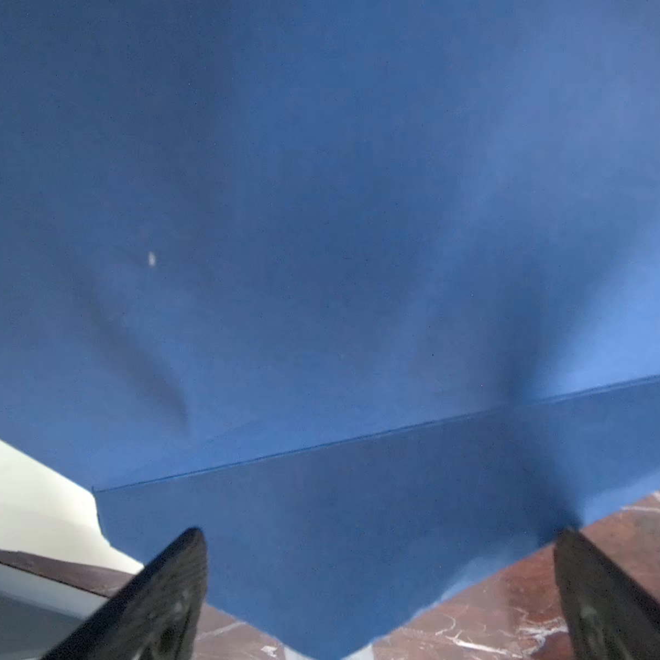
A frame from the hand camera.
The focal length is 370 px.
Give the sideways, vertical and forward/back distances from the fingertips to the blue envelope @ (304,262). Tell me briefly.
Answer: 16 mm left, 66 mm up and 11 mm forward.
